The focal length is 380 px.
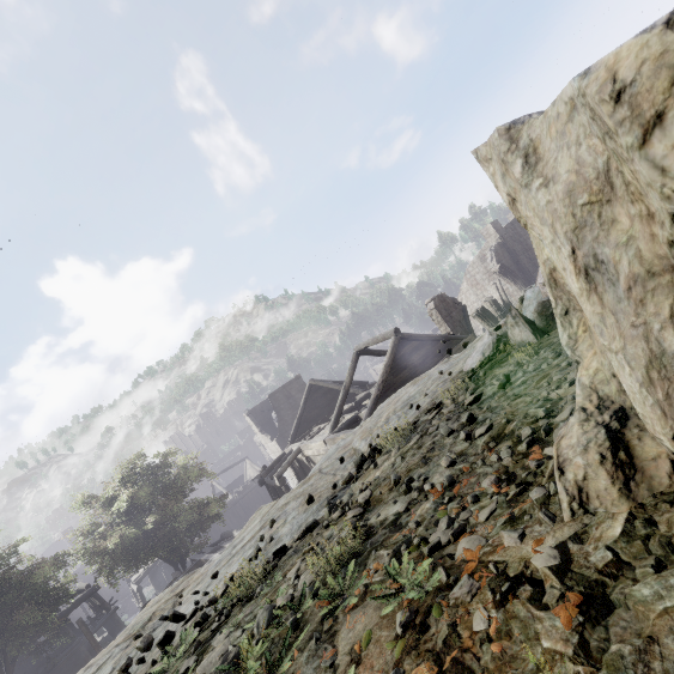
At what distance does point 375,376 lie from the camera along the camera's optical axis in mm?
58881

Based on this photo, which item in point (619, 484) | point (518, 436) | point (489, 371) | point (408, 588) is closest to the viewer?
point (619, 484)

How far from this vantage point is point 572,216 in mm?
1114

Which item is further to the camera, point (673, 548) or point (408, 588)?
point (408, 588)

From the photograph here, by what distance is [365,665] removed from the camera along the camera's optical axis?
4.76 feet

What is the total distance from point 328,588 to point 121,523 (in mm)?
30373

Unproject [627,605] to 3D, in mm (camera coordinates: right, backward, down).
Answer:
(805, -1009, 741)

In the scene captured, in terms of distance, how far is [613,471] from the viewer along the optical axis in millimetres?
1349

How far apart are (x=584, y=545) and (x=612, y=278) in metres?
0.92

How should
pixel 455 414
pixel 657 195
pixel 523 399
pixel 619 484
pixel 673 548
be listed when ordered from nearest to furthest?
pixel 657 195, pixel 673 548, pixel 619 484, pixel 523 399, pixel 455 414

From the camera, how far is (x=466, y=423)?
2.93m

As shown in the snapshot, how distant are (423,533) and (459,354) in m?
4.58

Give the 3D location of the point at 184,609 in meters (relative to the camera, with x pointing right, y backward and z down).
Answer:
(-1.60, -4.13, 2.91)

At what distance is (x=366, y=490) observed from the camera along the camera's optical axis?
3115 millimetres

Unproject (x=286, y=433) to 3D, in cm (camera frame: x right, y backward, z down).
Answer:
(-488, -3831, 970)

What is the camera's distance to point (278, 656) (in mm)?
1815

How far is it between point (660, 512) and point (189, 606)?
4.54 m

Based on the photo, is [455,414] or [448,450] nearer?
[448,450]

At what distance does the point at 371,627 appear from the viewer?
63.7 inches

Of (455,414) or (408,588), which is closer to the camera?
(408,588)

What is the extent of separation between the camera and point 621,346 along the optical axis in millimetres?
1056

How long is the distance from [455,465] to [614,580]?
56.1 inches

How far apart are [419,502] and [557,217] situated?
1866 mm
